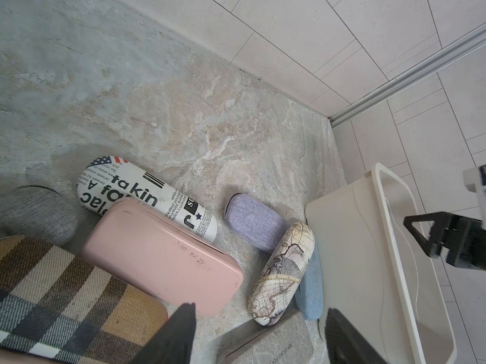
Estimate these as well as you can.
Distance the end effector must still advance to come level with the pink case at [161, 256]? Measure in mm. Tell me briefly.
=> Approximately 104 millimetres.
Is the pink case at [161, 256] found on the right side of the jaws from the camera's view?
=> No.
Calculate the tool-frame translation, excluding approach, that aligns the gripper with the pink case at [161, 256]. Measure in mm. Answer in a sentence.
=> The gripper should go 102 millimetres left and 70 millimetres down.
